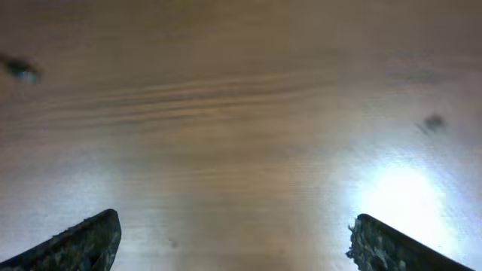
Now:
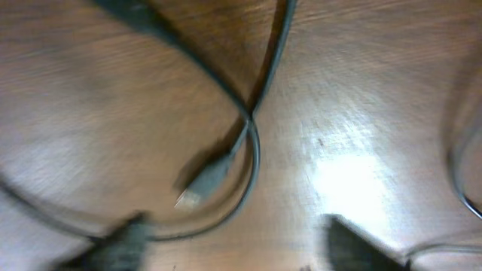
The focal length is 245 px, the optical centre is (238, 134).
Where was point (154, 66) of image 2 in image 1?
out of view
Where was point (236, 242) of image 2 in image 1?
[379, 86]
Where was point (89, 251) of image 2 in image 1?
on the gripper
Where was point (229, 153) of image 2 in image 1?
out of view
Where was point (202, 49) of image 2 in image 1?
out of view
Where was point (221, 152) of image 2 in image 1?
out of view
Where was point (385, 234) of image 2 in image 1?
out of view
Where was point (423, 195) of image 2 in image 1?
out of view
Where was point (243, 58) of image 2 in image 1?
out of view
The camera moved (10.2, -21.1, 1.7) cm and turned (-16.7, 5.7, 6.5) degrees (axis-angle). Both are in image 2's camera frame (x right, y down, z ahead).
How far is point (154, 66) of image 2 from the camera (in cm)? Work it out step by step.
In image 1: out of view, so can't triangulate
Estimated depth ≈ 12.0 cm
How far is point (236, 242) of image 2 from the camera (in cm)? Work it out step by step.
In image 1: (379, 86)
Lens distortion: small
Corrected for the turn = (379, 86) rotated by (16.7, -5.7, -6.5) degrees = (351, -6)
Shift in y = -6 - 242 = -248 px
Pixels from centre = -6 - 134 = -140 px
Depth = (focal length * move down - pixels from centre * move ahead) / shift = (245 * (-21.1) - (-140) * 1.7) / (-248) = (-5169.5 - (-238)) / (-248) = -4931.5 / (-248) = 19.9 cm
